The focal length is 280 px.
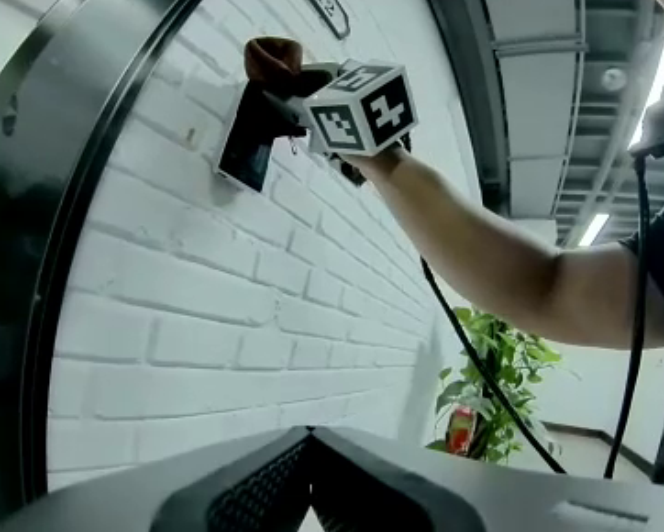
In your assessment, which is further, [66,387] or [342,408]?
[342,408]

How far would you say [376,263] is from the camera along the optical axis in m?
0.74

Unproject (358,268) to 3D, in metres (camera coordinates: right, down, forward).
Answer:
(0.063, 0.006, 0.656)

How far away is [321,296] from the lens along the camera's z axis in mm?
537

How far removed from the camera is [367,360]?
73.0cm

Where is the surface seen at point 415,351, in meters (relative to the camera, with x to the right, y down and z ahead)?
(0.358, 0.357, 1.119)

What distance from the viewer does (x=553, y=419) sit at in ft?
11.83

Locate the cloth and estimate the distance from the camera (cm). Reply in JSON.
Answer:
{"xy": [277, 63], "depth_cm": 27.9}

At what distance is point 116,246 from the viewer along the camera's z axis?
23.5 centimetres

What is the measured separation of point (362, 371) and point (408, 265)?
1.414 feet

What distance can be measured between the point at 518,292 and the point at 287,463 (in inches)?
11.05

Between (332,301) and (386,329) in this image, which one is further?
(386,329)

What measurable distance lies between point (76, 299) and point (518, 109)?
2779 mm

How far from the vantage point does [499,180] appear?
3.26m

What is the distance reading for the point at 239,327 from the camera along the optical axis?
370mm

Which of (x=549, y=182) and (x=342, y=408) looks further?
(x=549, y=182)

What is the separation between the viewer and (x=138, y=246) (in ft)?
0.83

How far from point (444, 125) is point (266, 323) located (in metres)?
1.61
